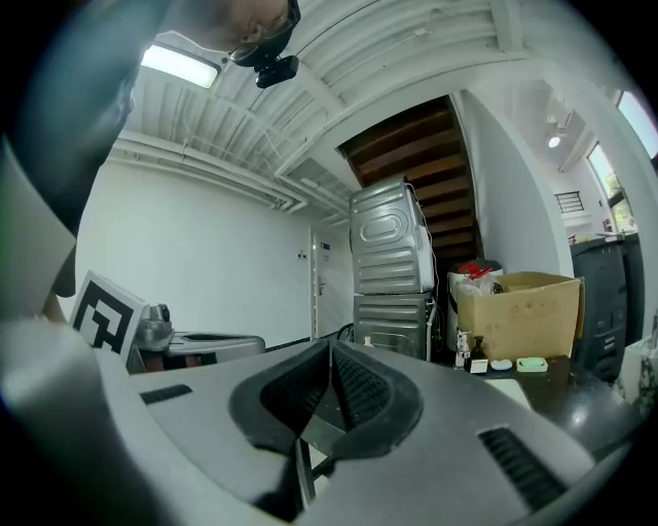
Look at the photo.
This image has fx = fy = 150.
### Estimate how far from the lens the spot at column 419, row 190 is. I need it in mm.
Around 1658 millimeters.

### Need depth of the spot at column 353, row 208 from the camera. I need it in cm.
About 121.8 centimeters.

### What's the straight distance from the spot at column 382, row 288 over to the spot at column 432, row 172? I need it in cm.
143.8 centimeters

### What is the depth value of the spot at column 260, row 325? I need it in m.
Approximately 1.963 meters.

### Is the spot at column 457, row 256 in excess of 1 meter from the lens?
yep

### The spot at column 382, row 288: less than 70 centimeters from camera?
nope

